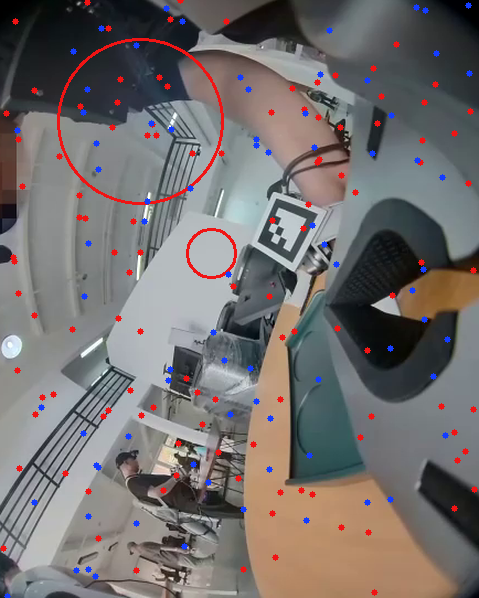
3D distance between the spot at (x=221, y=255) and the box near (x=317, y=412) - 3.07 m
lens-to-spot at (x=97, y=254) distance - 5.58 m
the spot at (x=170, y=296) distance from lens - 3.44 m
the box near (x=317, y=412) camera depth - 0.21 m
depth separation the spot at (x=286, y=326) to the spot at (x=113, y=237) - 5.36 m
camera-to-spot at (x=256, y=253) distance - 2.06 m
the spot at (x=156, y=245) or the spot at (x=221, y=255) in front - the spot at (x=221, y=255)
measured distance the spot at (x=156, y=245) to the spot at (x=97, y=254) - 2.99 m
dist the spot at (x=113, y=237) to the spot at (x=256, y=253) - 7.33 m
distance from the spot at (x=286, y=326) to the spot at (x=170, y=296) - 3.21 m
